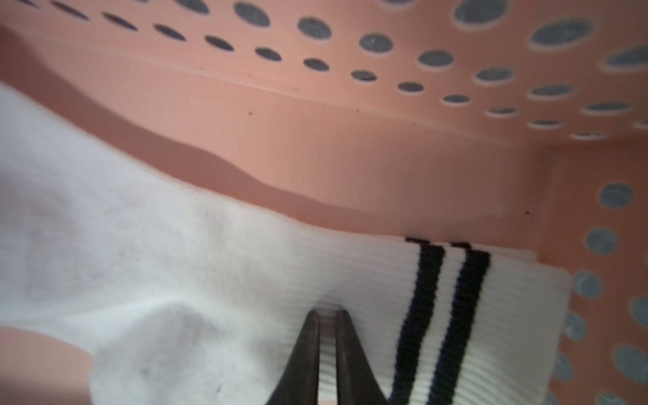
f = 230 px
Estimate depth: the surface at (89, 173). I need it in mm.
About 83 millimeters from the camera.
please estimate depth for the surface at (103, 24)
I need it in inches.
I'd say 2.8 inches.
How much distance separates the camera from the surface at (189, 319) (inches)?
Its depth is about 3.7 inches.
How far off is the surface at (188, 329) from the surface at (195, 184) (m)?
Close to 0.055 meters.
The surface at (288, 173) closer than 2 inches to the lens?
No
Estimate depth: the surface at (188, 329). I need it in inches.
Maybe 3.7 inches.
